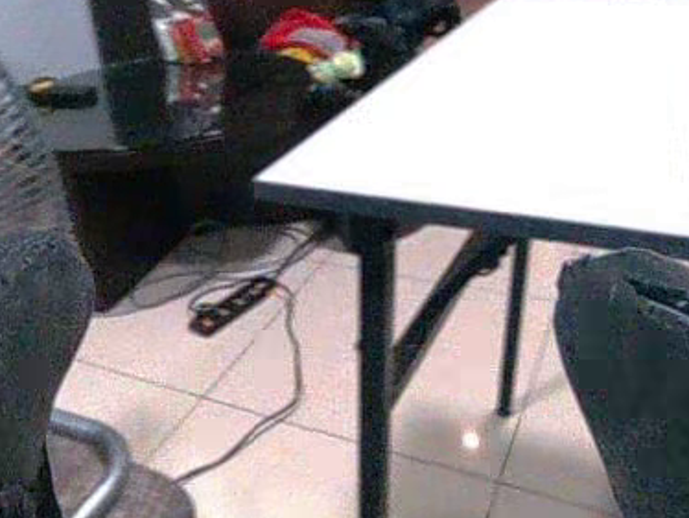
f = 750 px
Seen from the camera, the spot at pixel (x=140, y=472) lies at a depth of 66.3 centimeters.
Of the two, the spot at pixel (x=616, y=270) and the spot at pixel (x=658, y=233), the one nearest the camera is the spot at pixel (x=616, y=270).
The photo places the spot at pixel (x=2, y=493) at a depth of 7.2 centimeters.
Relative to the camera, the spot at pixel (x=467, y=209) sits at a depth of 46.4 centimeters.
Checking the spot at pixel (x=299, y=155) against the spot at pixel (x=584, y=11), the farther from the camera turns out to be the spot at pixel (x=584, y=11).
The straight-line distance between the spot at pixel (x=140, y=472) and the spot at pixel (x=658, y=233) is 47.1 centimeters.
